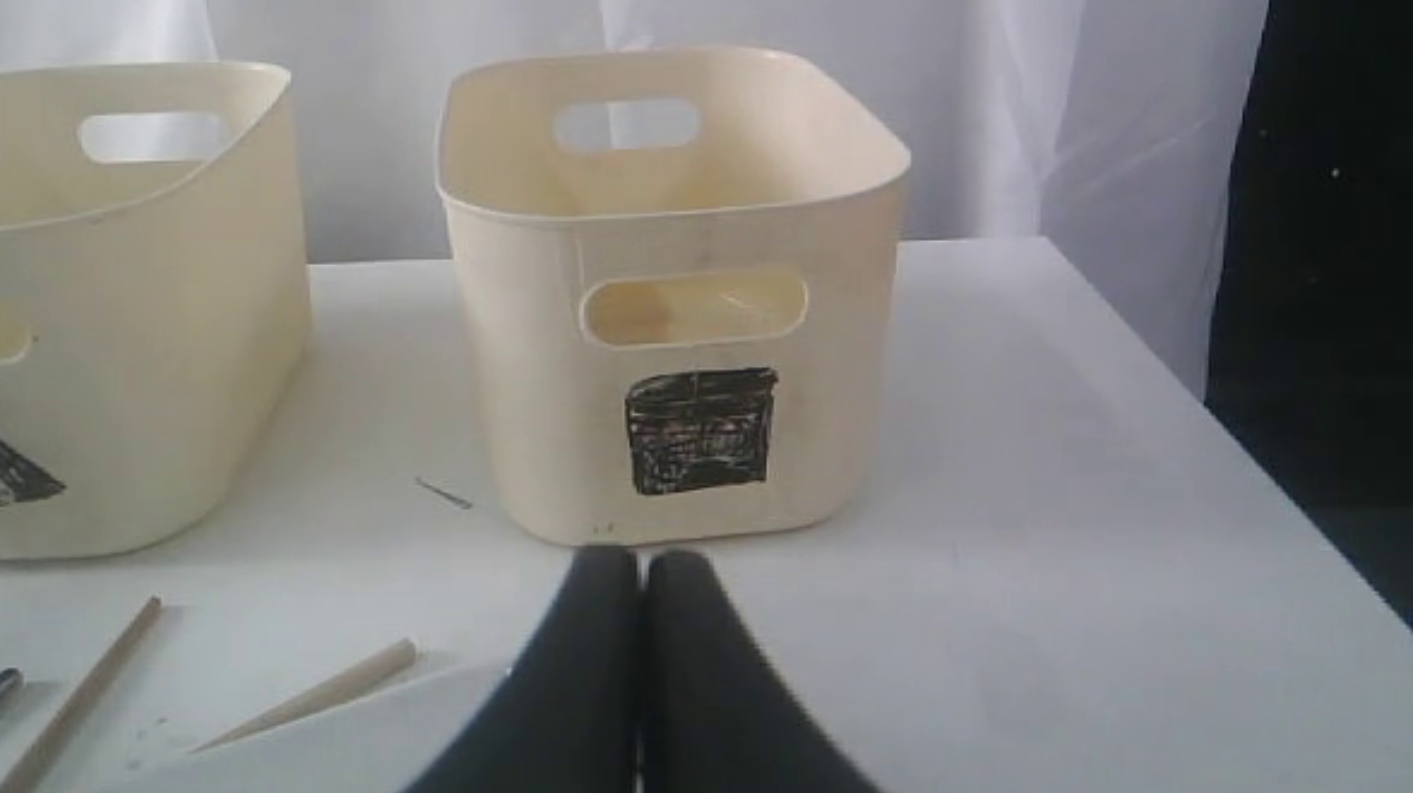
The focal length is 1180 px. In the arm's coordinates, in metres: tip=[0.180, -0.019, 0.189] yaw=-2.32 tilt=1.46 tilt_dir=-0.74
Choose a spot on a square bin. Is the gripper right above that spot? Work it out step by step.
Square bin: pixel (681, 265)
Going straight down, the gripper lands: below the picture
Offset right in the picture: about 0.011 m
Offset up in the picture: about 0.254 m
Picture right, in the arm's axes = (cos(yaw), sin(yaw)) = (cos(-2.32), sin(-2.32)) = (-0.681, -0.732)
Picture up, in the arm's axes = (-sin(yaw), cos(yaw)) = (0.732, -0.681)
Move = offset right * picture right + offset up * picture up = 0.011 * (-0.681, -0.732) + 0.254 * (0.732, -0.681) = (0.178, -0.181) m
New position = tip + move = (0.180, -0.019) + (0.178, -0.181) = (0.358, -0.200) m
Length of the move = sqrt(0.178^2 + (-0.181)^2) = 0.254 m
Lined up (within 0.02 m)? 0.254 >= 0.02, so no
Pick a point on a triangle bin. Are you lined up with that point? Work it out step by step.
Triangle bin: pixel (92, 337)
Going straight down, the gripper lands: below the picture
Offset right in the picture: about -0.197 m
Offset up in the picture: about 0.280 m
Picture right, in the arm's axes = (cos(yaw), sin(yaw)) = (cos(-2.32), sin(-2.32)) = (-0.681, -0.732)
Picture up, in the arm's axes = (-sin(yaw), cos(yaw)) = (0.732, -0.681)
Move = offset right * picture right + offset up * picture up = -0.197 * (-0.681, -0.732) + 0.280 * (0.732, -0.681) = (0.339, -0.046) m
New position = tip + move = (0.180, -0.019) + (0.339, -0.046) = (0.519, -0.065) m
Length of the move = sqrt(0.339^2 + (-0.046)^2) = 0.342 m
Lined up (within 0.02 m)? 0.342 >= 0.02, so no
